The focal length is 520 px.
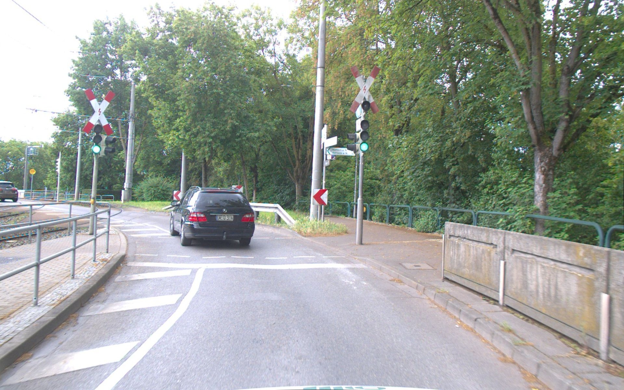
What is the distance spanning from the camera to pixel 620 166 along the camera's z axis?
355 inches

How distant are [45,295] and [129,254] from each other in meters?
5.00

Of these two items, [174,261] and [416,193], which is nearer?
[174,261]

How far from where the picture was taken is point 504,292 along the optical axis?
21.3ft

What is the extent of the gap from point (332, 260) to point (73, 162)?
193ft

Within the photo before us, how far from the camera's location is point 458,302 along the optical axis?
6.75m

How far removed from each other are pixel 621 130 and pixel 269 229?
40.8 feet

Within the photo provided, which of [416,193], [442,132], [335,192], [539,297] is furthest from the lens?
[335,192]

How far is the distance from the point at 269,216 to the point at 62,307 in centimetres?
1643

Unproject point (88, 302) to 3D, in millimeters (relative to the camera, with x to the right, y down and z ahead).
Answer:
(-3037, 1395, 6975)

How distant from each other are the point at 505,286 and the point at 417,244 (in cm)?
698

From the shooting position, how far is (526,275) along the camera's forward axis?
5.96 metres

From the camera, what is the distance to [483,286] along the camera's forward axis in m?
7.14

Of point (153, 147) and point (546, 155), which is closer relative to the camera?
point (546, 155)

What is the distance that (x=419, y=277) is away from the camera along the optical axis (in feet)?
28.6

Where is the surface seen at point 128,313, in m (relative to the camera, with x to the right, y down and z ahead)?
(-2.36, 1.45, 6.57)

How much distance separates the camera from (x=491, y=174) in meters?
15.3

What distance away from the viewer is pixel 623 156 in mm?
7400

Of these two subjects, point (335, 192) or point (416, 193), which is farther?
point (335, 192)

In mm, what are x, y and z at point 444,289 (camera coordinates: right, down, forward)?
(1823, 1334, 7526)

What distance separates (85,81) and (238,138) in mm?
28750

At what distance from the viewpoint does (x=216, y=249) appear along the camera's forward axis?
12836 millimetres

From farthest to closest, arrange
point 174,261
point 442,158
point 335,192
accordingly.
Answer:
point 335,192
point 442,158
point 174,261
